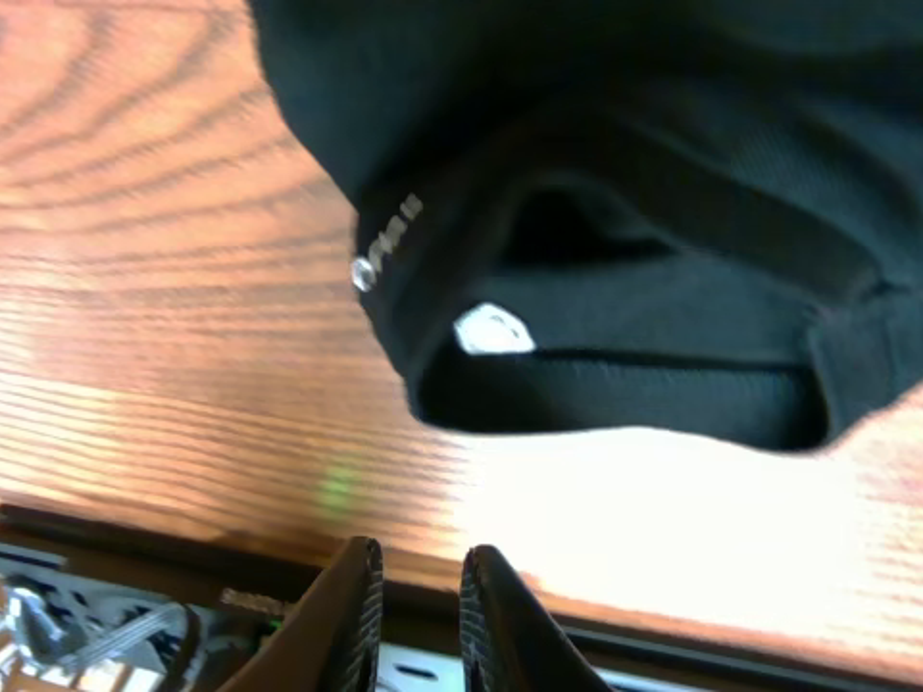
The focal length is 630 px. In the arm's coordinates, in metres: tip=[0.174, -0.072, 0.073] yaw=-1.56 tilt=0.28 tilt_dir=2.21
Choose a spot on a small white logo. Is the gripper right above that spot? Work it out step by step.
Small white logo: at (370, 266)
Spot straight below the gripper: (487, 328)
Offset right in the image ≈ -0.026 m
Offset up in the image ≈ 0.018 m
Image right, in the arm's axes = (cos(yaw), sin(yaw)) = (cos(-1.56), sin(-1.56)) = (0.011, -1.000)
Image up, in the arm's axes = (-sin(yaw), cos(yaw)) = (1.000, 0.011)
Move = offset right · image right + offset up · image up = -0.026 · (0.011, -1.000) + 0.018 · (1.000, 0.011) = (0.018, 0.026) m
Goal = tip + move = (0.174, -0.072) + (0.018, 0.026) = (0.192, -0.046) m
Length of the move = √(0.018² + 0.026²) = 0.032 m
Lined up (within 0.02 m)? 0.032 ≥ 0.02, so no
